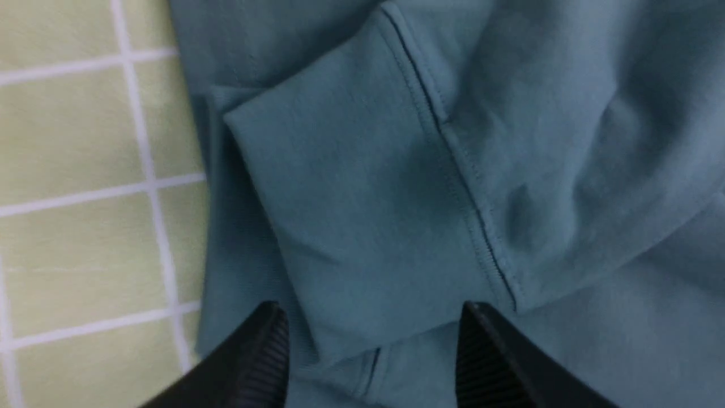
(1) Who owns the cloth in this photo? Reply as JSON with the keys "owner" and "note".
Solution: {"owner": null, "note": "The photo can't show who owns the cloth."}
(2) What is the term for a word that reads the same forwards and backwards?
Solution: A word that reads the same in both directions is called a palindrome.
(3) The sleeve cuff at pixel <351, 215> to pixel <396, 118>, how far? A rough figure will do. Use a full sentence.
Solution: The vector from the sleeve cuff at pixel <351, 215> to pixel <396, 118> has a length of 3 cm.
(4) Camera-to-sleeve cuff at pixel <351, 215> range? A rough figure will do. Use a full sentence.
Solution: Relative to the camera, the sleeve cuff at pixel <351, 215> sits at a depth of 16 cm.
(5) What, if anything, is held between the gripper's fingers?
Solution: Nothing visibly held
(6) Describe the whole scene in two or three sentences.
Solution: A dark teal piece of fabric with a stitched seam lies folded and rumpled across most of the view. On the left is a beige surface marked with a grid of pale lines. Two dark, blurry gripper fingers reach in from the bottom edge.
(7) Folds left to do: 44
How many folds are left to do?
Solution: 44 folds
